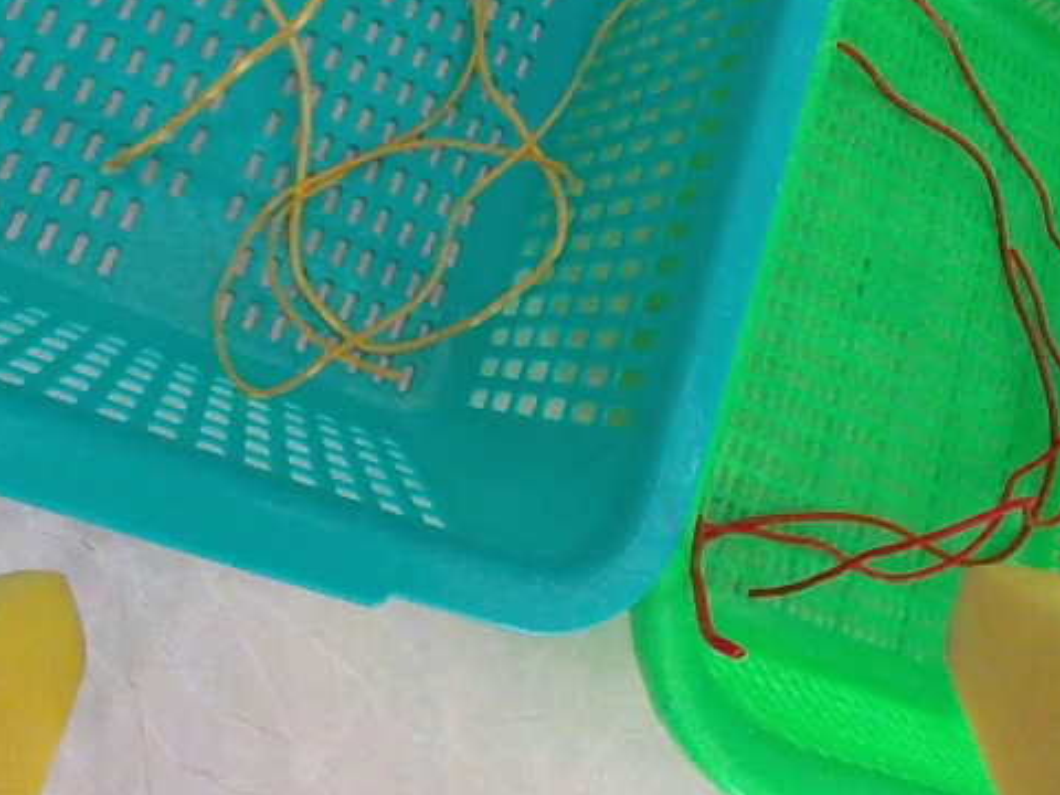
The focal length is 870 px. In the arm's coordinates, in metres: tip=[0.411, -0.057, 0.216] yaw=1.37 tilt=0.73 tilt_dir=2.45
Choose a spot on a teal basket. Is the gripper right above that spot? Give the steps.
Teal basket: at (475, 550)
Going straight down, the gripper lands at: (337, 537)
Offset right in the image ~ 0.030 m
Offset up in the image ~ -0.004 m
Image right, in the arm's axes = (cos(yaw), sin(yaw)) = (cos(1.37), sin(1.37)) = (0.199, 0.980)
Image up, in the arm's axes = (-sin(yaw), cos(yaw)) = (-0.980, 0.199)
Move = offset right * image right + offset up * image up = 0.030 * (0.199, 0.980) + (-0.004) * (-0.980, 0.199) = (0.010, 0.029) m
New position = tip + move = (0.411, -0.057) + (0.010, 0.029) = (0.421, -0.028) m
Length of the move = sqrt(0.010**2 + 0.029**2) = 0.031 m
Lined up (within 0.02 m)? 0.031 >= 0.02, so no
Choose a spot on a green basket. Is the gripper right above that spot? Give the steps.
Green basket: at (851, 330)
Going straight down, the gripper lands at: (337, 537)
Offset right in the image ~ 0.231 m
Offset up in the image ~ 0.062 m
Image right, in the arm's axes = (cos(yaw), sin(yaw)) = (cos(1.37), sin(1.37)) = (0.199, 0.980)
Image up, in the arm's axes = (-sin(yaw), cos(yaw)) = (-0.980, 0.199)
Move = offset right * image right + offset up * image up = 0.231 * (0.199, 0.980) + 0.062 * (-0.980, 0.199) = (-0.015, 0.239) m
New position = tip + move = (0.411, -0.057) + (-0.015, 0.239) = (0.396, 0.182) m
Length of the move = sqrt((-0.015)**2 + 0.239**2) = 0.239 m
Lined up (within 0.02 m)? 0.239 >= 0.02, so no
